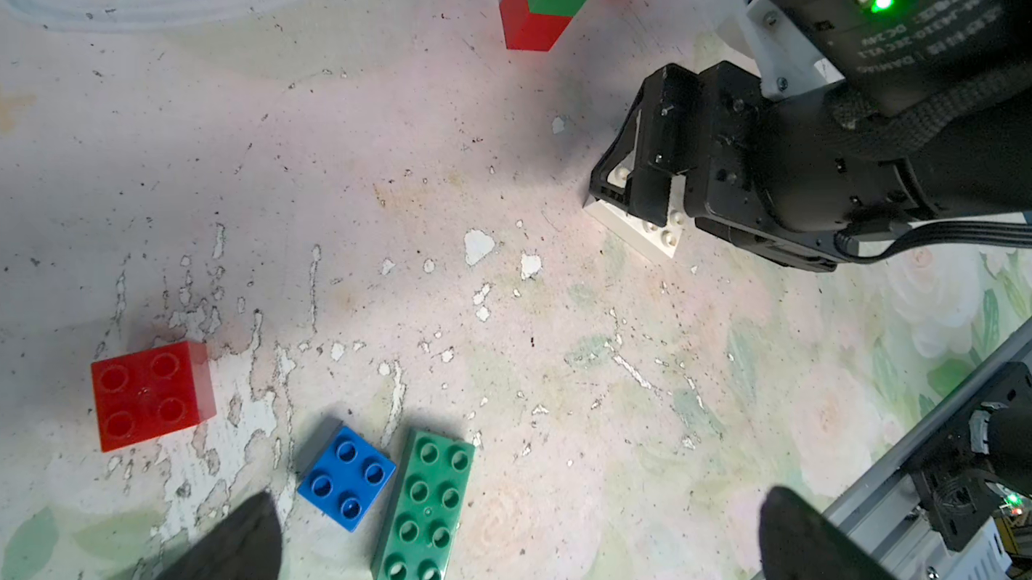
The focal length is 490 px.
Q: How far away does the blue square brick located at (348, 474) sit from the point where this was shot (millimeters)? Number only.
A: 224
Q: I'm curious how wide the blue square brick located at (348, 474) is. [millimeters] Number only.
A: 31
